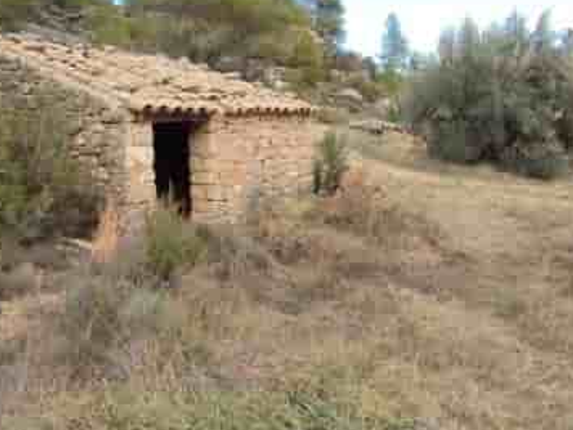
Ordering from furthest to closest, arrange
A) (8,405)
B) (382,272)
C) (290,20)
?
(290,20)
(382,272)
(8,405)

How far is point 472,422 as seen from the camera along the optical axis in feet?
10.8

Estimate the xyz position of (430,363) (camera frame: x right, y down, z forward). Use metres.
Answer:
(0.92, 0.93, 3.98)

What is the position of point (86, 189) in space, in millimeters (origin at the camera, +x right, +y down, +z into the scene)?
(-2392, -318, 6666)

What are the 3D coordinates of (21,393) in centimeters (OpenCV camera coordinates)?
(-141, 93, 311)

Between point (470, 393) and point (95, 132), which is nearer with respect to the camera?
point (470, 393)

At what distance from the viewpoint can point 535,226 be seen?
7988 mm

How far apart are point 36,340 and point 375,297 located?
2785mm

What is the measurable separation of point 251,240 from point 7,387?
3.48 m

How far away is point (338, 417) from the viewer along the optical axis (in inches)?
113

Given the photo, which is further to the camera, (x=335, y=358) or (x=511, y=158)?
(x=511, y=158)

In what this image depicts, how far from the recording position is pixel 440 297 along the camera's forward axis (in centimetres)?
544

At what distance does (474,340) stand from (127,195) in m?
3.92

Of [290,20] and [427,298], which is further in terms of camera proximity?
[290,20]

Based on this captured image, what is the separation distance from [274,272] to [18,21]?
39.2 ft

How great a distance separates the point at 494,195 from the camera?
1032cm

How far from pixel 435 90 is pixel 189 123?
27.2ft

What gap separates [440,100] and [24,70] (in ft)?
33.7

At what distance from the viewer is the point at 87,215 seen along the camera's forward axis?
668cm

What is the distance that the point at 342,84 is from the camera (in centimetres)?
3060

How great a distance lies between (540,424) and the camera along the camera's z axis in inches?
133

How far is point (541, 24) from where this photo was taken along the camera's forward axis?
14.0 meters

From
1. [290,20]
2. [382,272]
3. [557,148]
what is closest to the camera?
[382,272]
